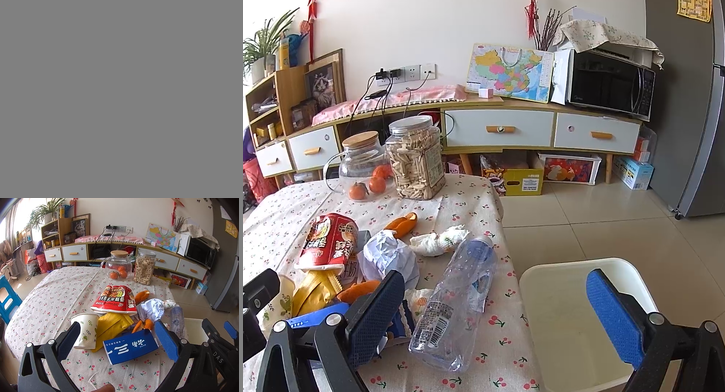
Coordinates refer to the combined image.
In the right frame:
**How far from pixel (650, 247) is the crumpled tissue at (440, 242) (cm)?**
84.3 cm or so.

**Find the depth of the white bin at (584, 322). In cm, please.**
Roughly 42.5 cm.

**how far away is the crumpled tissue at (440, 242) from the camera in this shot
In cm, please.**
About 29.0 cm from the camera.

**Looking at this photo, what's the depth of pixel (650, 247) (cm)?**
It's 70.0 cm away.

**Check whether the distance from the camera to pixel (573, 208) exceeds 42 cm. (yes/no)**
Yes.

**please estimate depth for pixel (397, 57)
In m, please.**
Pixel (397, 57) sits about 0.979 m away.

